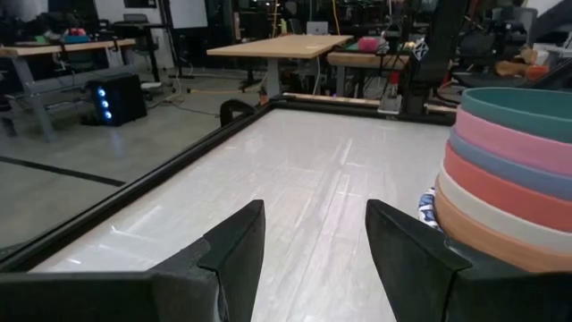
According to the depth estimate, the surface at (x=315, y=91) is 240.6 centimetres from the camera.
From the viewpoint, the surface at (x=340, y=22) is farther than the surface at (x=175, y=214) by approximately 292.4 centimetres.
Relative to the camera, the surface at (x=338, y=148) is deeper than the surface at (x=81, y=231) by 23.0 centimetres.
